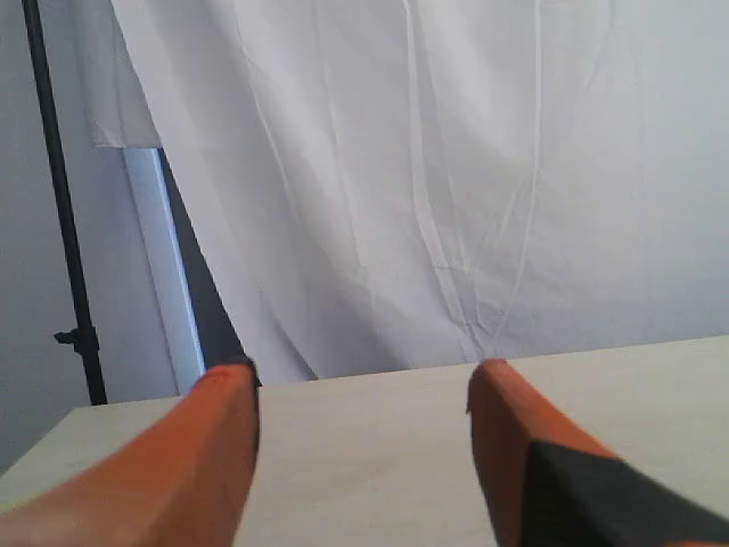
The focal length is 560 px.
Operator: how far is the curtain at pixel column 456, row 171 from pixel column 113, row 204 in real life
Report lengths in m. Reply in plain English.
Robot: The direct distance between pixel column 113, row 204 and the curtain at pixel column 456, row 171 works out to 0.627 m.
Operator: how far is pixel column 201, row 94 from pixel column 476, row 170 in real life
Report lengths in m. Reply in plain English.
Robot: The direct distance between pixel column 476, row 170 and pixel column 201, row 94 works out to 0.404 m.
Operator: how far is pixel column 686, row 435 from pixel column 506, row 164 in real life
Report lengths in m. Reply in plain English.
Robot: The direct distance between pixel column 506, row 164 and pixel column 686, row 435 works out to 0.408 m.
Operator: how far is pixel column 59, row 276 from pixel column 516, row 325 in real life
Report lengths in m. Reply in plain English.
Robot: The direct distance between pixel column 516, row 325 and pixel column 59, row 276 works out to 0.713 m.
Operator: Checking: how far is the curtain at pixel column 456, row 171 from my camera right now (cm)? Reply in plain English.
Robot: The curtain at pixel column 456, row 171 lies at roughly 79.5 cm from the camera.
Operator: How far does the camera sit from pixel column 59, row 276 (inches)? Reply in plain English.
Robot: Pixel column 59, row 276 sits 35.1 in from the camera.
